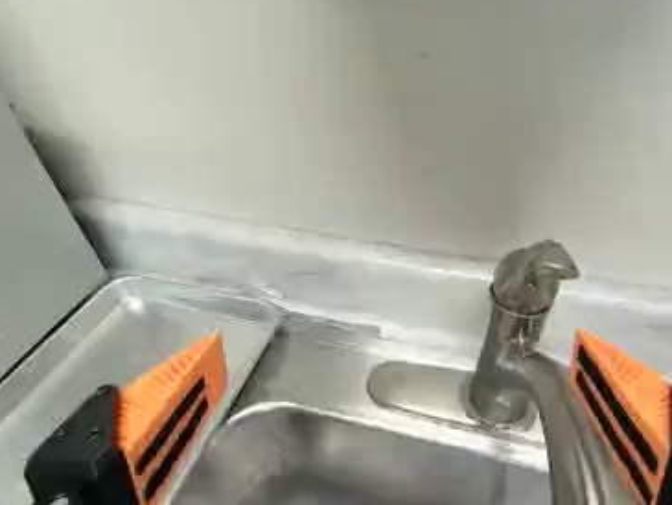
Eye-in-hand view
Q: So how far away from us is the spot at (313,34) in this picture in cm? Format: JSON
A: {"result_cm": 36.1}
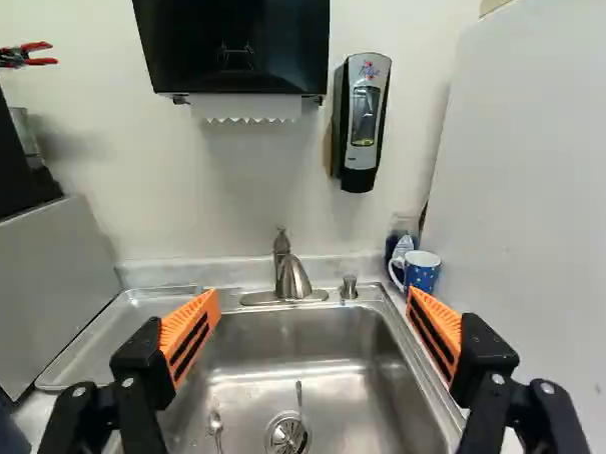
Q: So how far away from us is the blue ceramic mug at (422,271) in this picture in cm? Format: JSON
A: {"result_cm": 60.2}
